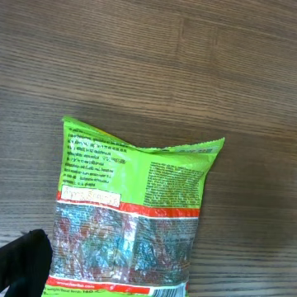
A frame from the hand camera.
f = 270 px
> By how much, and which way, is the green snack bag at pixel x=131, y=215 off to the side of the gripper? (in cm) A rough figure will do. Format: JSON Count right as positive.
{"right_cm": -5}
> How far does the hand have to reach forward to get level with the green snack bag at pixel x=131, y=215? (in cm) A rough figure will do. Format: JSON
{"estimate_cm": 11}
